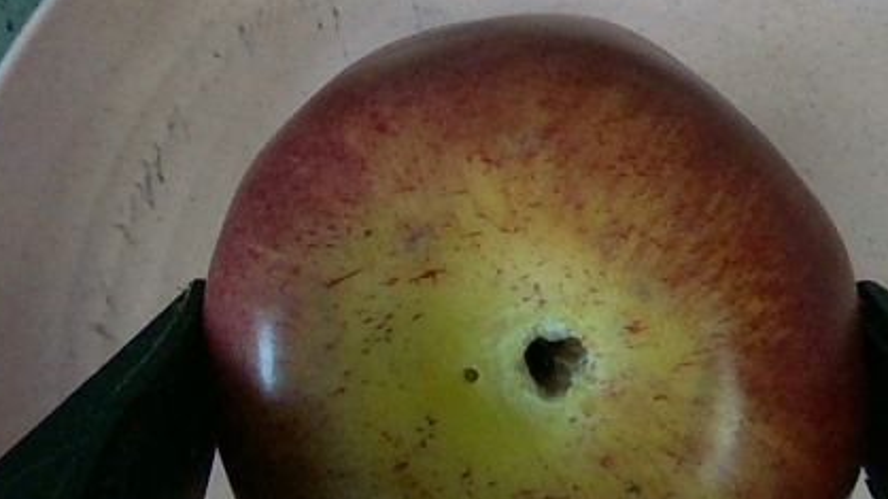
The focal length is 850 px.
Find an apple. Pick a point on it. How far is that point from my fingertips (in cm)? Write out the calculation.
Where the fingertips would meet: at (518, 316), depth ≈ 10.2 cm
Apple: at (534, 336), depth ≈ 7.5 cm
Forward = object depth - fingertip depth = 7.5 - 10.2 = -2.7 cm
Right of the fingertips ≈ -0.1 cm
Down from the fingertips ≈ -0.4 cm
Straight-line distance = sqrt(forward^2 + right^2 + down^2) = sqrt((-2.7)^2 + (-0.1)^2 + (-0.4)^2) = 2.7 cm
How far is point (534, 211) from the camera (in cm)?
7.6
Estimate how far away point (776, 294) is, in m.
0.08
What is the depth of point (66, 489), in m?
0.07
